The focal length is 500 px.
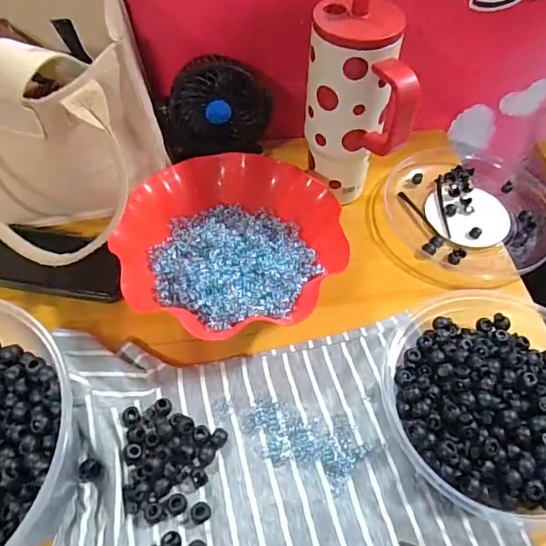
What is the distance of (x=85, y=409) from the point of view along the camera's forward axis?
43.6cm

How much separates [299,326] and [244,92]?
267 millimetres

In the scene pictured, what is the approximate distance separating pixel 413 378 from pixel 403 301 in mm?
99

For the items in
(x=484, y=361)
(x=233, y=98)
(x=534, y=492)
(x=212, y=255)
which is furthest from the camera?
(x=233, y=98)

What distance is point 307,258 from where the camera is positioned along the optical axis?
0.504 meters

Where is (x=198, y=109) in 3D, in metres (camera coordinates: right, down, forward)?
(-0.084, -0.185, 0.558)

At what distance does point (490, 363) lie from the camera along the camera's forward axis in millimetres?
439

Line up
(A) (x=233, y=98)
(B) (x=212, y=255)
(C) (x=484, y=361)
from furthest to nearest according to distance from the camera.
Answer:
(A) (x=233, y=98) > (B) (x=212, y=255) > (C) (x=484, y=361)

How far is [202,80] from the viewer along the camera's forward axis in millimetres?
540

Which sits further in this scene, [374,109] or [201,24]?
[201,24]

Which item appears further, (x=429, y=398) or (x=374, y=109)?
(x=374, y=109)

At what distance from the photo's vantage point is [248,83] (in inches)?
21.48

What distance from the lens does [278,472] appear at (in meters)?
0.418

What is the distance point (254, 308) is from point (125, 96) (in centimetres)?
22.9

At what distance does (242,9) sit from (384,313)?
386 millimetres

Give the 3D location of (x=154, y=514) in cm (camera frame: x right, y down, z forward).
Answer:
(-9.1, 18.7, 39.3)

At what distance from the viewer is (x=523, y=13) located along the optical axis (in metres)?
0.572

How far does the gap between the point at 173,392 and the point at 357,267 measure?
232mm

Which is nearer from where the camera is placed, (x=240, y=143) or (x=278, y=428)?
(x=278, y=428)

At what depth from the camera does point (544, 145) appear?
2.420ft

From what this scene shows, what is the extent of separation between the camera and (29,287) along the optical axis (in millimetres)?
535

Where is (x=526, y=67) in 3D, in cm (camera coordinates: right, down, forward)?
(33.0, -26.9, 63.5)

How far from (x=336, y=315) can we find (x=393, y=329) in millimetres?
58
